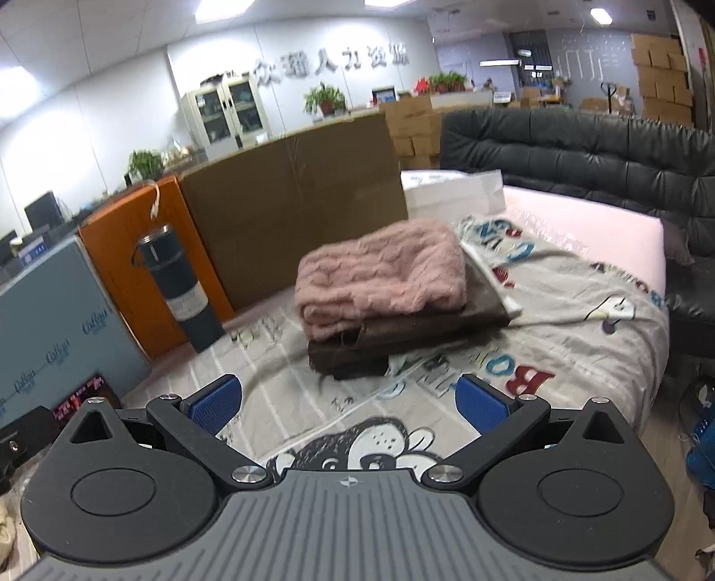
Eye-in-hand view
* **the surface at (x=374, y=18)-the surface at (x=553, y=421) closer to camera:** the surface at (x=553, y=421)
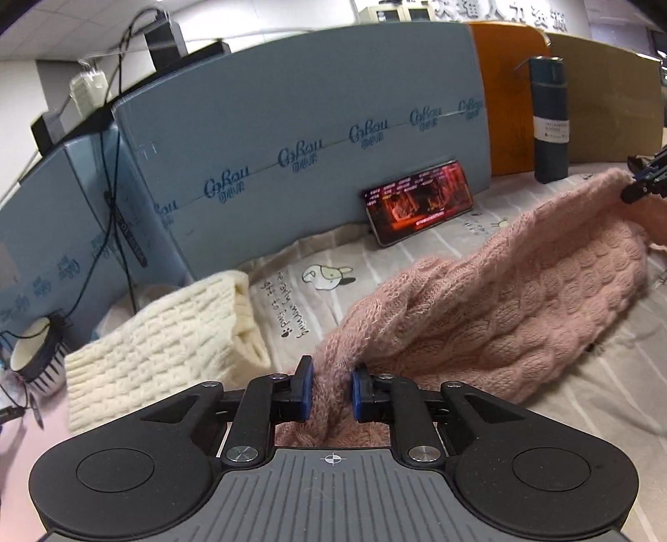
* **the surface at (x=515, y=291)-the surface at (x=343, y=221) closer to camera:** the surface at (x=515, y=291)
